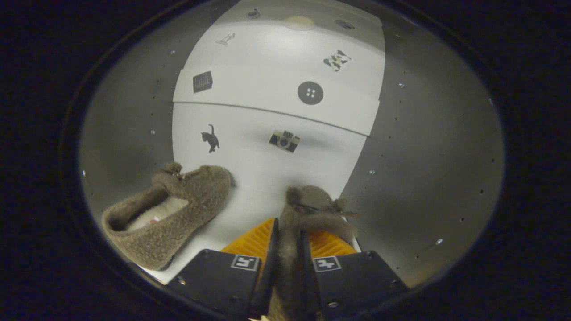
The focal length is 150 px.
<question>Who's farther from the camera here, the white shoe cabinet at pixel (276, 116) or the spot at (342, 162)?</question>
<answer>spot at (342, 162)</answer>
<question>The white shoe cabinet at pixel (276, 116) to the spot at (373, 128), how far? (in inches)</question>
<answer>6.0</answer>
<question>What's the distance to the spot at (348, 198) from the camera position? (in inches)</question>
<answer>9.2</answer>
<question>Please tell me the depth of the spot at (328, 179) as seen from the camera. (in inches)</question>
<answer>9.7</answer>
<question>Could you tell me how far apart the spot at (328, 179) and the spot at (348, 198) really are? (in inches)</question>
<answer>2.1</answer>
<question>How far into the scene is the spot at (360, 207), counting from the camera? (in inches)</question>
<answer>7.6</answer>
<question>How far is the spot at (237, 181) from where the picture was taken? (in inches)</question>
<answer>9.6</answer>
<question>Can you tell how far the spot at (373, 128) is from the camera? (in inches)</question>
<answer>7.9</answer>
